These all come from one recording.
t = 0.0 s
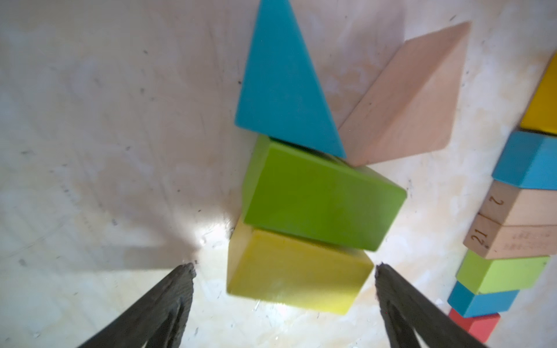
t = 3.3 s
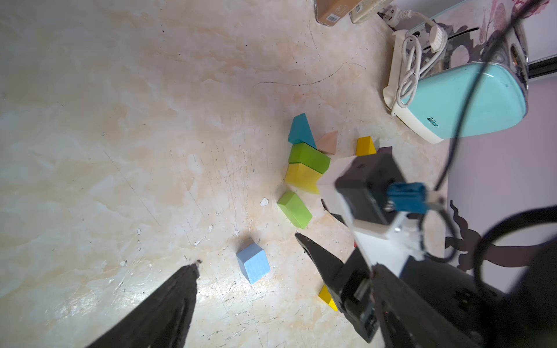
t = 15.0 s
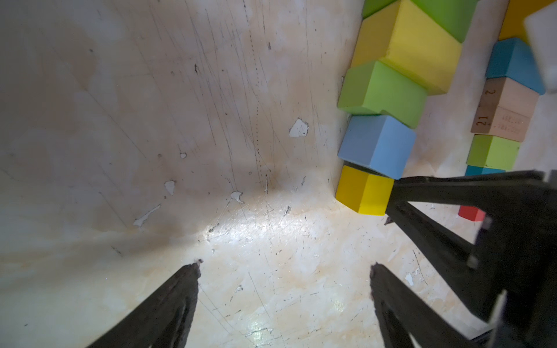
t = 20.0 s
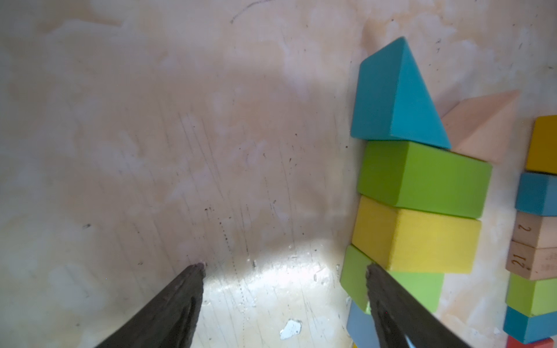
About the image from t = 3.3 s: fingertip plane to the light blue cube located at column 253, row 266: 10.2cm
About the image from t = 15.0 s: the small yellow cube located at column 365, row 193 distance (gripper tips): 7.1cm
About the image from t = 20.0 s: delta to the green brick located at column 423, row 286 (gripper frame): 7.7cm right, 1.3cm down and 0.4cm forward
